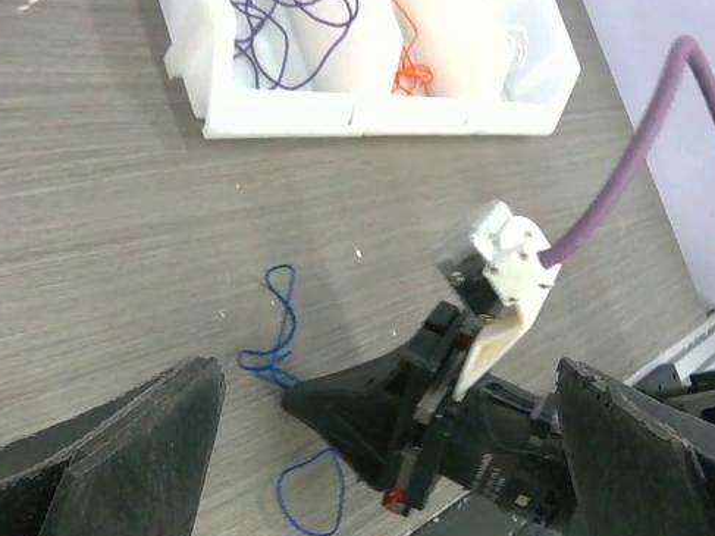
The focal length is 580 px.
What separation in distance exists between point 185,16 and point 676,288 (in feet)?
2.036

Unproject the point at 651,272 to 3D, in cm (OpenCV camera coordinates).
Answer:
(34.8, 0.5, 65.7)

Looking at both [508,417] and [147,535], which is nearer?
[147,535]

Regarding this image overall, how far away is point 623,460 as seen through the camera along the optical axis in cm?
10.1

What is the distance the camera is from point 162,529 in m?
0.111

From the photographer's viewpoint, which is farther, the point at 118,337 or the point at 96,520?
the point at 118,337

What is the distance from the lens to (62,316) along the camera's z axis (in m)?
0.297

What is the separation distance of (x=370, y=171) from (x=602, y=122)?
15.67 inches

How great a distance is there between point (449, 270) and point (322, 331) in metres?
0.170

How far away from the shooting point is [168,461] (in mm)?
115

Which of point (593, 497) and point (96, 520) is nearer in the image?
point (96, 520)

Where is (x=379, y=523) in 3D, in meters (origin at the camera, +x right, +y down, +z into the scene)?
(0.014, 0.163, 0.357)

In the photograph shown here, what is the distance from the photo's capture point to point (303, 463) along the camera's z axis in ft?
1.122

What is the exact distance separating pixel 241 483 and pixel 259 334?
0.087 metres

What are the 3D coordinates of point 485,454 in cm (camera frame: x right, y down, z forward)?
(5.8, 8.4, 25.3)

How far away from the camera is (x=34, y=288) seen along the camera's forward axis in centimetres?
29.4

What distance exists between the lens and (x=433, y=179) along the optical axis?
485 millimetres

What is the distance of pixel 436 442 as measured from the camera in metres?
0.251

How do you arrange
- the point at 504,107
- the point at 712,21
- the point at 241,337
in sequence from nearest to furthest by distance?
the point at 241,337, the point at 504,107, the point at 712,21

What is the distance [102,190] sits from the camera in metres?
0.328

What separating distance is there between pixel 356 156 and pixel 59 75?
197mm

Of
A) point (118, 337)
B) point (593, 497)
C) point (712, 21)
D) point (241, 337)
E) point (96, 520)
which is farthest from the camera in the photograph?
point (712, 21)

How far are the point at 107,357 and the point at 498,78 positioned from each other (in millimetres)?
352
